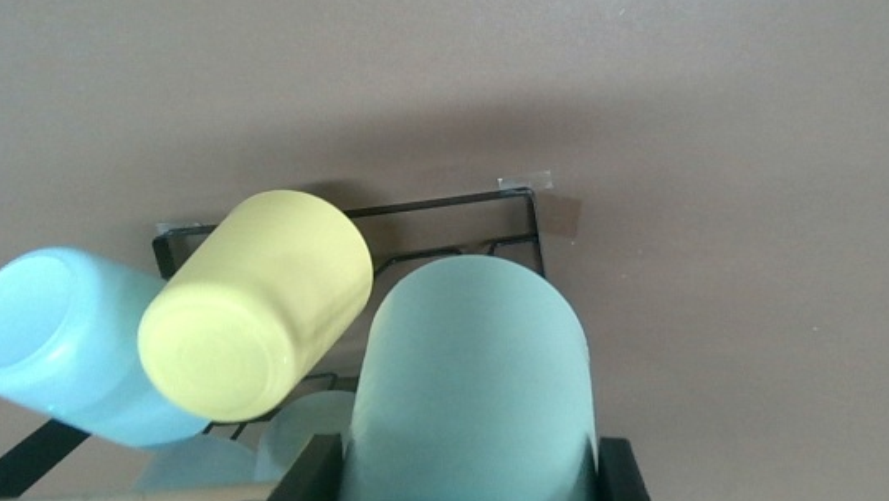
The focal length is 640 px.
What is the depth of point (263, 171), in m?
0.37
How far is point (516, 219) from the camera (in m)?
0.37
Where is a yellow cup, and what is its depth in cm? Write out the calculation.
Position in the image: (278, 280)
Opposite edges: (172, 401), (340, 212)
Apparent size = √((340 − 172)² + (401 − 212)²) = 253 px
True size ≈ 10.0 cm
Depth = focal length × true size / apparent size = 640 × 10.0 / 253 = 25.3 cm
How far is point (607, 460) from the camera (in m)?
0.14
